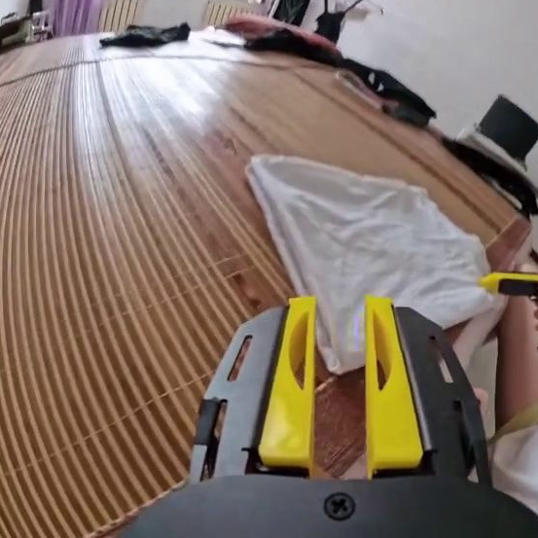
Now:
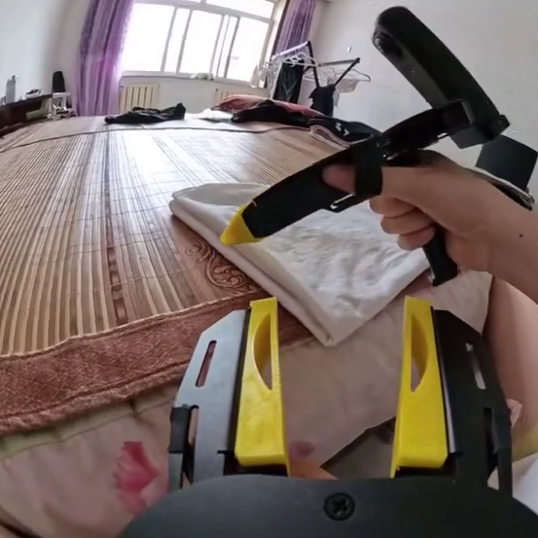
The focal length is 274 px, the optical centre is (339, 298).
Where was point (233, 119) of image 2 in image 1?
[245, 45]
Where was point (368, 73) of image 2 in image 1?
[382, 5]
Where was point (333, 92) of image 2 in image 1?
[341, 19]
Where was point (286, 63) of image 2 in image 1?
out of view
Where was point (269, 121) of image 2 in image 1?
[287, 52]
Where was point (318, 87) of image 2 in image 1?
[326, 12]
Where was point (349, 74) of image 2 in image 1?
[362, 3]
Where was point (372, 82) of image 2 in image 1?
[384, 15]
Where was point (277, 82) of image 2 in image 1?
[281, 0]
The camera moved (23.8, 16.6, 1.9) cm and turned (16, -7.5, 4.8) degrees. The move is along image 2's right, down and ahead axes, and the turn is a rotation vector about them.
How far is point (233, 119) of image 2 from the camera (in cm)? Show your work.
Same point in image 1: (245, 45)
Lens distortion: too large to triangulate
Depth by eye ≈ 155.2 cm
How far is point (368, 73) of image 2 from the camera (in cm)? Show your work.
Same point in image 1: (382, 5)
Lens distortion: too large to triangulate
Depth by eye ≈ 350.4 cm
